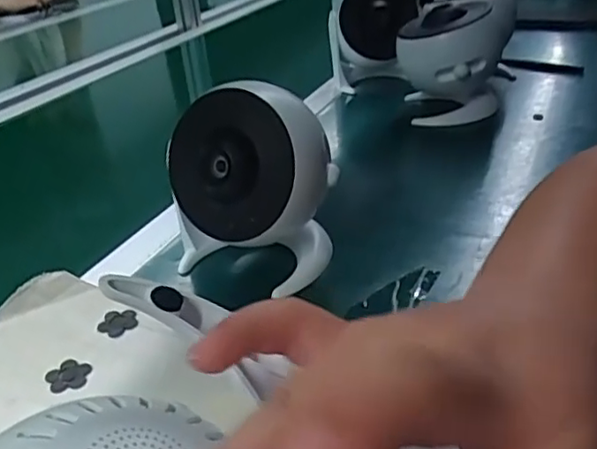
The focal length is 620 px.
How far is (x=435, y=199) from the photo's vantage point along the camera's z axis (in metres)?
0.541

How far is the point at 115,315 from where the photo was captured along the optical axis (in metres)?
0.427

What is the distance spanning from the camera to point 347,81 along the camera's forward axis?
866 mm

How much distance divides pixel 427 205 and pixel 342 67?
38.2cm

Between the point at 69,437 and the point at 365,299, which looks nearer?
the point at 69,437

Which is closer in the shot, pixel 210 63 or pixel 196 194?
pixel 196 194

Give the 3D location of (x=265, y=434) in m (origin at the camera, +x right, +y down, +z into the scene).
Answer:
(-0.008, 0.051, 0.151)

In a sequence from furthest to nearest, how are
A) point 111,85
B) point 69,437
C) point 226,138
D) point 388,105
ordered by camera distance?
point 111,85, point 388,105, point 226,138, point 69,437

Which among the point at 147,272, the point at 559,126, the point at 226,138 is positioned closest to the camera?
the point at 226,138

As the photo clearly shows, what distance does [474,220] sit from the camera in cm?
50.8

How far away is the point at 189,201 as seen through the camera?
0.444m

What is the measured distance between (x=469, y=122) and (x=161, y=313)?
56.2 cm

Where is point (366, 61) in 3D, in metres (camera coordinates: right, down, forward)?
(0.090, -0.214, 0.819)

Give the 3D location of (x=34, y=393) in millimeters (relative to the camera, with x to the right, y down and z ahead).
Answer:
(-157, 100, 370)

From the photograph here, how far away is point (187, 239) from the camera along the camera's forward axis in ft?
1.616

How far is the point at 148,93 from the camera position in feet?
4.669

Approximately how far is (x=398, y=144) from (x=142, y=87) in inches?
32.61

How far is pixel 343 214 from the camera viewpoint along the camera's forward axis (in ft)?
1.725

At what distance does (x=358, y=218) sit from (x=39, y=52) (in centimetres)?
190.1

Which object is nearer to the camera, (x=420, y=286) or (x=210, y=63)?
(x=420, y=286)

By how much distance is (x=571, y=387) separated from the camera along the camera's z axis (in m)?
0.156

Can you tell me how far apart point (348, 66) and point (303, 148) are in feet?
1.527

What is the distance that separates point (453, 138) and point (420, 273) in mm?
280
